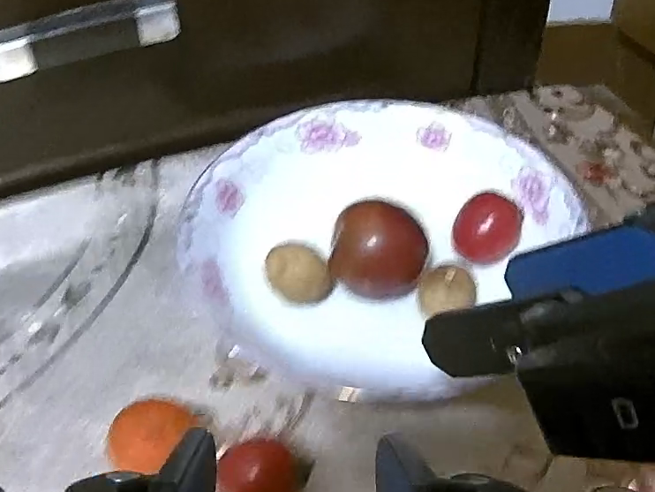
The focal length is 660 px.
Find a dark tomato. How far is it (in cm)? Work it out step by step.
Position in the image: (380, 244)
Edge pixels: (371, 298), (388, 202)
Apparent span = √((388 − 371)² + (298 − 202)²) = 97 px
Actual span ≈ 4.0 cm
Depth = focal length × actual span / apparent span = 660 × 4.0 / 97 = 27.2 cm
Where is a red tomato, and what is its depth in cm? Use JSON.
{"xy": [488, 224], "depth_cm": 28.1}
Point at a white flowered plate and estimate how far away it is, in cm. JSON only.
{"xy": [287, 180], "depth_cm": 33.0}
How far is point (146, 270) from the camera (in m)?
0.31
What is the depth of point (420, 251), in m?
0.27
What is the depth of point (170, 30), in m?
0.29
